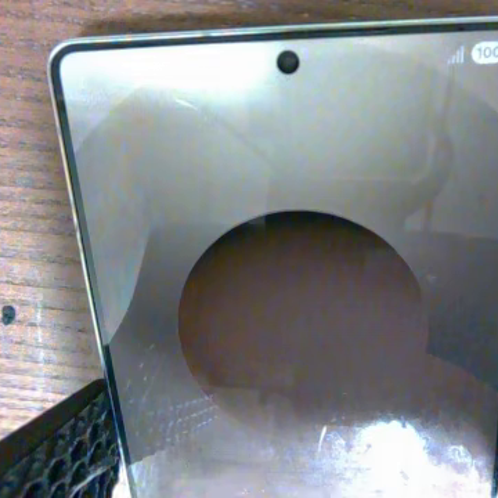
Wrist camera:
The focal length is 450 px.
| fingertip move to the phone at pixel (298, 158) | 0.1cm to the left, 5.2cm up, 0.6cm forward |
